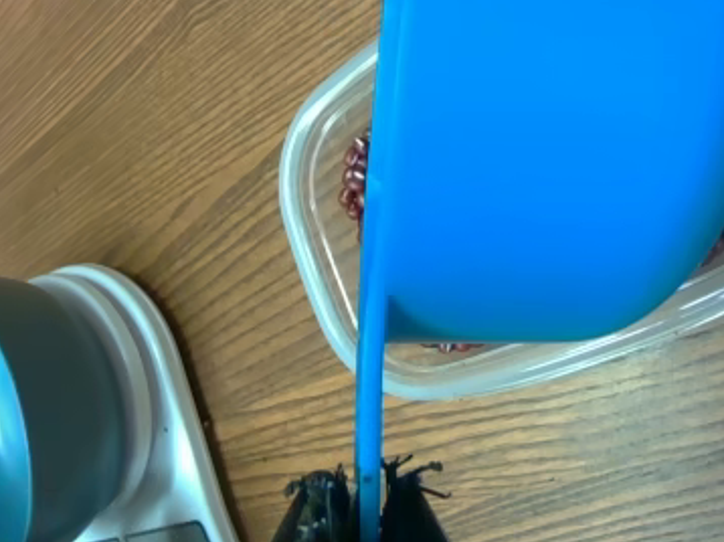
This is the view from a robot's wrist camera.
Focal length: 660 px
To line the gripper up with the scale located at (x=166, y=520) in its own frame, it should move 117 mm to the left and 203 mm down.
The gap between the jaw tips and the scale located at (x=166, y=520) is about 305 mm.
